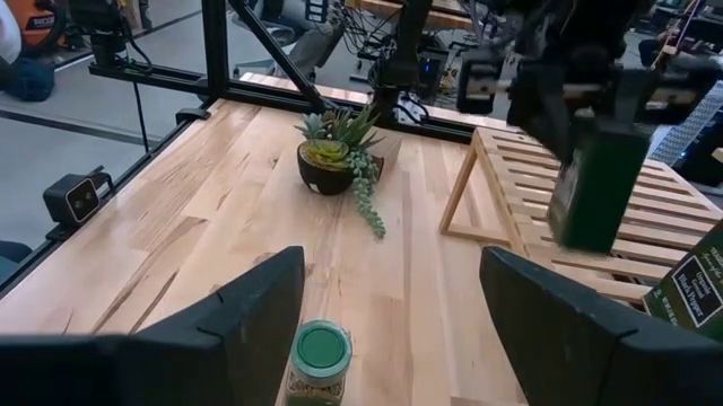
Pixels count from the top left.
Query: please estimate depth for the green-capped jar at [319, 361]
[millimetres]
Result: 249 mm
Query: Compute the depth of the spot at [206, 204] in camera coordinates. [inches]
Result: 20.0 in
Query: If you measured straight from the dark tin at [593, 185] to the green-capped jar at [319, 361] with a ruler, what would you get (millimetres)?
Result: 216 mm
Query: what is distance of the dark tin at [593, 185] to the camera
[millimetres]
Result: 237 mm
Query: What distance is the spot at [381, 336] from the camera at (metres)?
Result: 0.386 m
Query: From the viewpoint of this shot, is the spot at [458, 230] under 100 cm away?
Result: Yes
